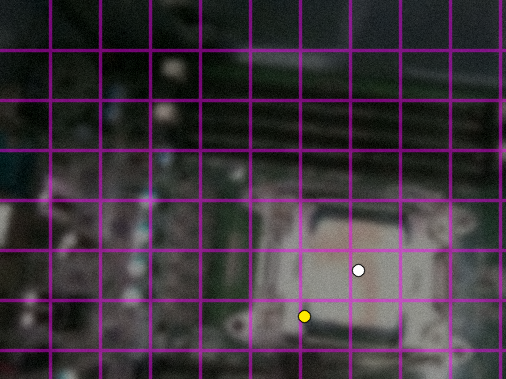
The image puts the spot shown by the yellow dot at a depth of 17.3cm.
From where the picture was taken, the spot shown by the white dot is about 17.4cm away.
